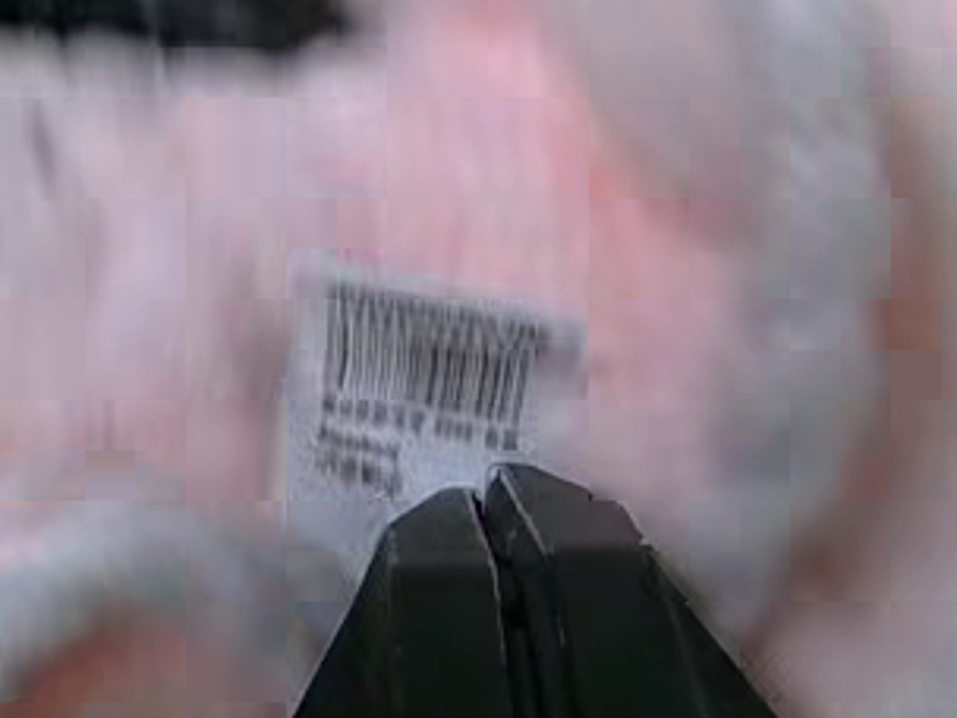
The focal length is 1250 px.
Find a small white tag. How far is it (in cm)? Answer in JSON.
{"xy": [420, 388], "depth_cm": 10.6}
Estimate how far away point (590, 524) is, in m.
0.078
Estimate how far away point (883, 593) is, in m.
0.085
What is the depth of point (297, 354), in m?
0.111
